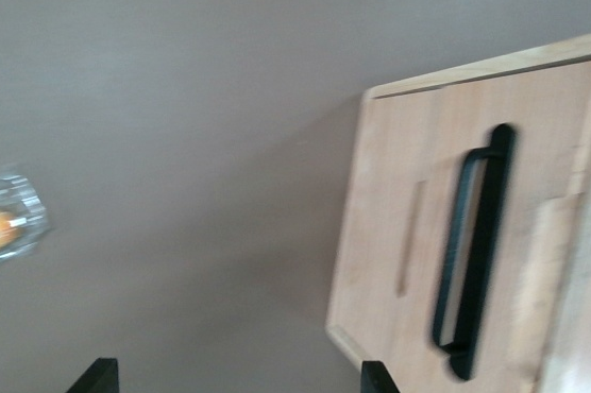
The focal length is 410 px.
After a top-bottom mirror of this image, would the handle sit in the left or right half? Right
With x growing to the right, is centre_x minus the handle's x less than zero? Yes
